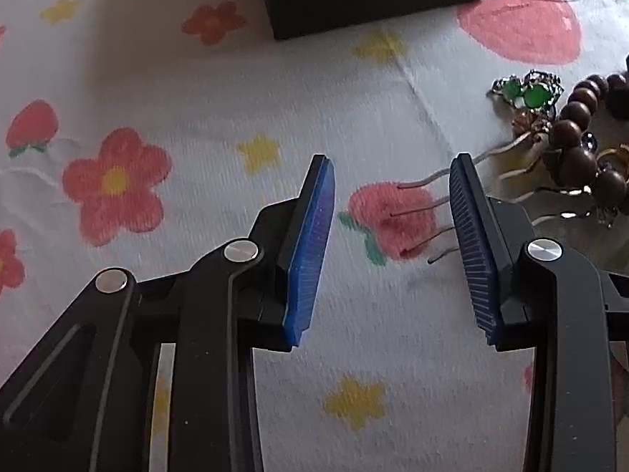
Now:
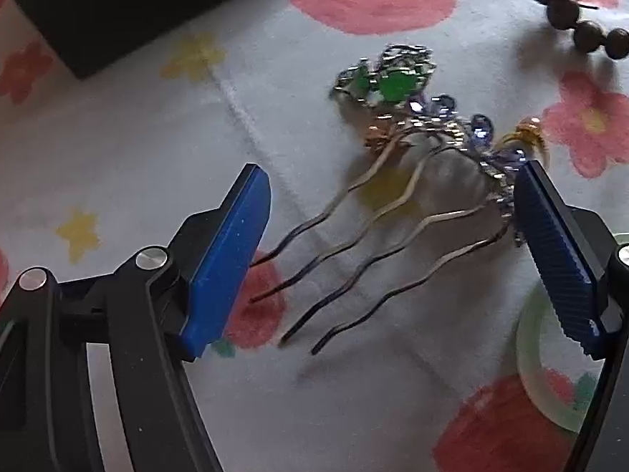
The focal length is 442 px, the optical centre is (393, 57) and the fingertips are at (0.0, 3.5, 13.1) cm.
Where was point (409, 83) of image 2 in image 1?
[546, 97]
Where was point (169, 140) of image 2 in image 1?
[356, 99]
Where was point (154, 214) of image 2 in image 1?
[336, 152]
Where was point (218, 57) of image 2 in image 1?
[402, 51]
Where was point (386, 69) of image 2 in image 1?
[530, 85]
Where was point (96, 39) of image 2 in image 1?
[301, 13]
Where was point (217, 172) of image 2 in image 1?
[394, 131]
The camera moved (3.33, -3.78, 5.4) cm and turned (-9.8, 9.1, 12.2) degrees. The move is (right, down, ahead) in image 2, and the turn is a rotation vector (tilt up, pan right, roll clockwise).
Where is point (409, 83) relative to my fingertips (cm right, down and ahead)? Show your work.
Match in image 1: (546, 97)
Lens distortion: small
Corrected for the turn = (546, 97) rotated by (9.8, -9.1, -12.2) degrees = (469, -3)
Parallax in y = -3 - 83 = -86 px
Pixels from centre = -3 - 57 = -60 px
Depth = (focal length · move down - pixels from centre · move ahead) / parallax = (442 · (-3.78) - (-60) · 5.4) / (-86) = (-1670.76 - (-324)) / (-86) = -1346.76 / (-86) = 15.7 cm
Right of the camera = (x - centre x) · depth / focal length = (409 - 393) · 15.7 / 442 = 0.6 cm
Down from the camera = (y - centre y) · depth / focal length = (83 - 57) · 15.7 / 442 = 0.9 cm
Offset = (right, down, depth) - fingertips = (0.6, 0.9, 15.7) - (0.0, 3.5, 13.1) = (0.6, -2.6, 2.6) cm
Between the fingers? no
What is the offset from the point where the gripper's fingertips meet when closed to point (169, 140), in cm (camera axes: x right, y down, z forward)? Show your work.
Match in image 1: (356, 99)
Lens distortion: too large to triangulate
Depth ≈ 14.2 cm
Right of the camera ≈ -8.0 cm
Down from the camera ≈ 3.0 cm
Offset = (right, down, depth) - fingertips = (-8.0, 3.0, 14.2) - (0.0, 3.5, 13.1) = (-8.0, -0.5, 1.1) cm
Between the fingers? no
